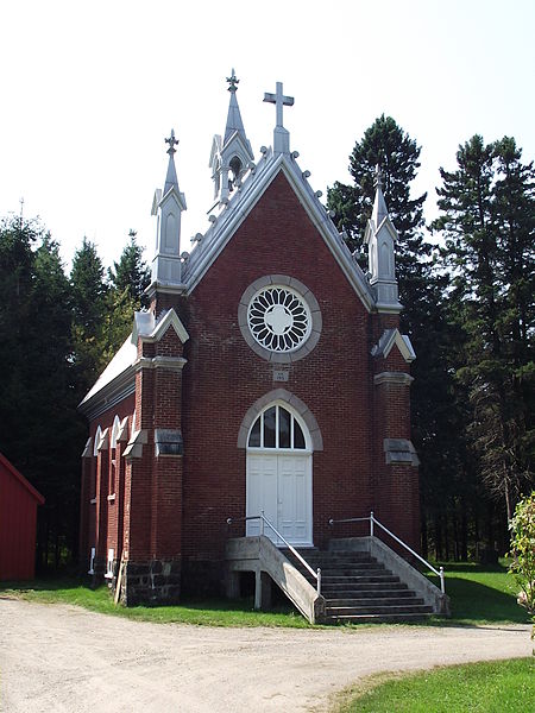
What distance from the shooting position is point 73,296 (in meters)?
41.7

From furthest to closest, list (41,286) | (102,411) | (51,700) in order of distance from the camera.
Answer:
(41,286)
(102,411)
(51,700)

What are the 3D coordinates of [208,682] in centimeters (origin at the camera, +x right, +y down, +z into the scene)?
(-72, 402, 1067)

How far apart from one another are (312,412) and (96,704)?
46.2ft

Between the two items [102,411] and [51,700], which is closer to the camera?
[51,700]

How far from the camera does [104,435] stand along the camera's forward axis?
89.1 feet

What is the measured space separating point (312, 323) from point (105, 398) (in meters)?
7.96

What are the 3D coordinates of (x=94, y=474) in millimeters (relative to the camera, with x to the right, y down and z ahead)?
(-5850, 4000, 29328)

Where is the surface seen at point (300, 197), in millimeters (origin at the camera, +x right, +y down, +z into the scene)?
(907, -4401, 24047)

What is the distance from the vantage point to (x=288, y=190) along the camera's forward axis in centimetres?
2402

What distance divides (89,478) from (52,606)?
9572 millimetres

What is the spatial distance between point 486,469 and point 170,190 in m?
21.0

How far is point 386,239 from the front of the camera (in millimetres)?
24828

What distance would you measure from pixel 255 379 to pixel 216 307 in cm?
212

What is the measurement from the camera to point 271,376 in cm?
2275

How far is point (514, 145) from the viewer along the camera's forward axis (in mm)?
40312

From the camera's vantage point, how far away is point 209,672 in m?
11.3

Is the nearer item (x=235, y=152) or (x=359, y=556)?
(x=359, y=556)

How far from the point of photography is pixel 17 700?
9625mm

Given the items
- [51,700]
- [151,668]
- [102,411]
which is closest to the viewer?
[51,700]

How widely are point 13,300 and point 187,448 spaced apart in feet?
57.3

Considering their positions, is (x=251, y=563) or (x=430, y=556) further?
(x=430, y=556)

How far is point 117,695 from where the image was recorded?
9859 millimetres
